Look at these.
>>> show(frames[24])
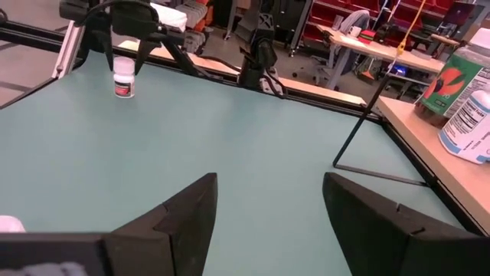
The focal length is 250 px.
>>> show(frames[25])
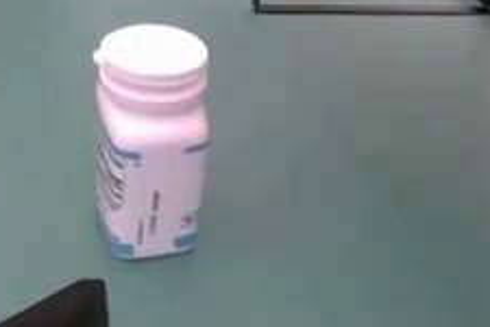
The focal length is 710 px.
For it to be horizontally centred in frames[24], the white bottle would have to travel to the right.
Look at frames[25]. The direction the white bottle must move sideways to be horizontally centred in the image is right.
